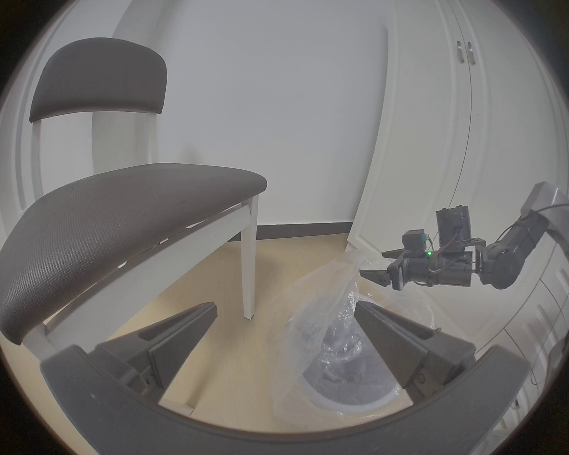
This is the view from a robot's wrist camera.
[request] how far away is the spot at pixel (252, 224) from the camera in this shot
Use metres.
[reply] approximately 0.298 meters
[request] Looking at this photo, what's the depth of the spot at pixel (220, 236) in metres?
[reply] approximately 0.213 meters
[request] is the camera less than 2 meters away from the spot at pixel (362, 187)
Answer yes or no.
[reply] yes
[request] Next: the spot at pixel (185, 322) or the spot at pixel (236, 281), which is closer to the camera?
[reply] the spot at pixel (185, 322)
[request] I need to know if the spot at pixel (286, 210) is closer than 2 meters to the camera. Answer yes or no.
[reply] yes
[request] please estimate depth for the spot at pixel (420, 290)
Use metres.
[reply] approximately 0.435 meters
